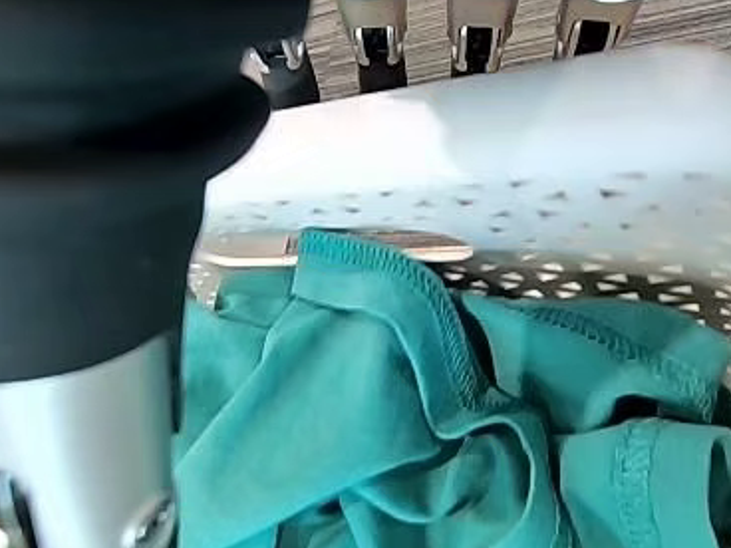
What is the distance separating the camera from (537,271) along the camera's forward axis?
160 millimetres

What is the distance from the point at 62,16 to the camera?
45 mm

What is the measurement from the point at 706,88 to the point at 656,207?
0.082 ft

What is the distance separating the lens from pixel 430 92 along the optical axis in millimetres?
111

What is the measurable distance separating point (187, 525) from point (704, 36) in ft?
2.252

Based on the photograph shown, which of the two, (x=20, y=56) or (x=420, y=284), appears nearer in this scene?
(x=20, y=56)

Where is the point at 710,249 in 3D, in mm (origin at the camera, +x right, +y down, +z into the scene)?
(70, -5, 121)

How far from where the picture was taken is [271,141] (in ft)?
0.441

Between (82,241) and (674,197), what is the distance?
0.301 feet

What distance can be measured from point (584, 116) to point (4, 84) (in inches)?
3.11

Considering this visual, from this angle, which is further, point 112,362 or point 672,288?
point 672,288

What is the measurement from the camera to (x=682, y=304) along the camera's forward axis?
15.2 centimetres

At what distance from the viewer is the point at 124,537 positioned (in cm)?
7.3

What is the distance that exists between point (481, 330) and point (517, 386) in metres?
0.018

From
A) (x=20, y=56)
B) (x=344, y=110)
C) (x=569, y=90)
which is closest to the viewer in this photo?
(x=20, y=56)

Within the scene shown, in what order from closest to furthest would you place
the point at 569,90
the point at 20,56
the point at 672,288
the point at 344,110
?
the point at 20,56 < the point at 569,90 < the point at 344,110 < the point at 672,288

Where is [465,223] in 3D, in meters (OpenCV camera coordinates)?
(0.023, -0.011, 0.137)

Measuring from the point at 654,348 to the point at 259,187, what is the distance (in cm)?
10.5

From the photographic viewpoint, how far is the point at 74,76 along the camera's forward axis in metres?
0.048

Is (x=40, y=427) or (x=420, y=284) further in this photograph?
(x=420, y=284)

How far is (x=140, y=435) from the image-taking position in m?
0.069

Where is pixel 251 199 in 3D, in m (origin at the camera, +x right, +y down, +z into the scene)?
(-0.028, -0.019, 0.159)

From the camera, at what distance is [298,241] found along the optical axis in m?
0.171
